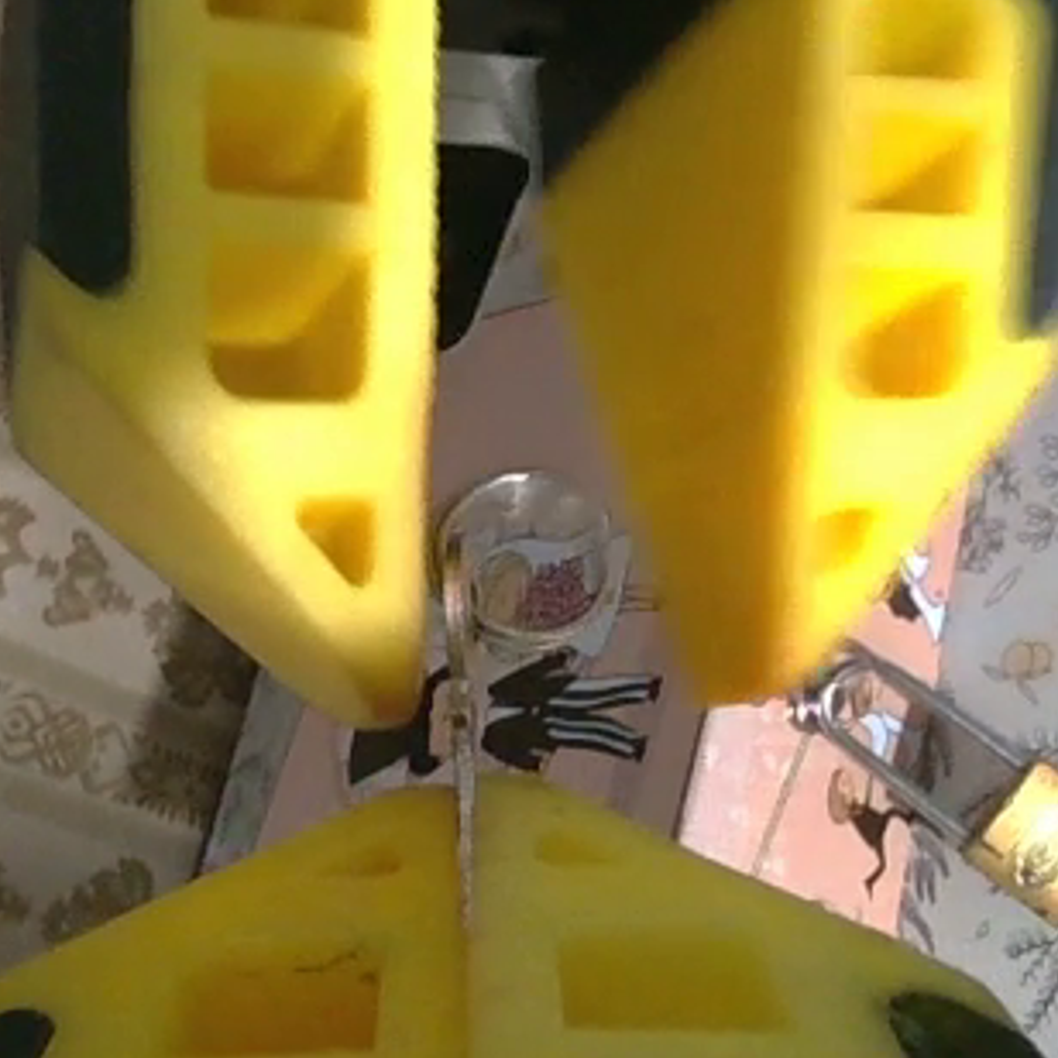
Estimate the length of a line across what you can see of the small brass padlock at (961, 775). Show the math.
Actual span ≈ 2.9 cm
Opposite edges: (926, 823), (994, 733)
Apparent span = √((994 - 926)² + (823 - 733)²) = 113 px
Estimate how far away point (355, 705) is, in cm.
9.2
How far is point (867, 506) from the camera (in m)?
0.099
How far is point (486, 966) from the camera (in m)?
0.067
